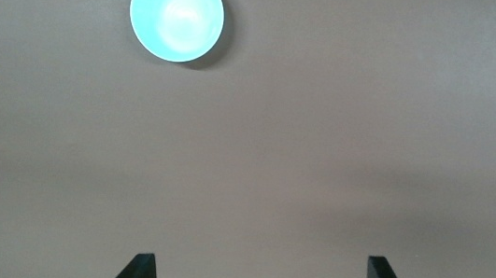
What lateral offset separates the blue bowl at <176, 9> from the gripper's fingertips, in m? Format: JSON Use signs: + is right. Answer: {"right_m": -0.142}
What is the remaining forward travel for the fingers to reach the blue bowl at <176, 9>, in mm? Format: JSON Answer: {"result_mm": 358}
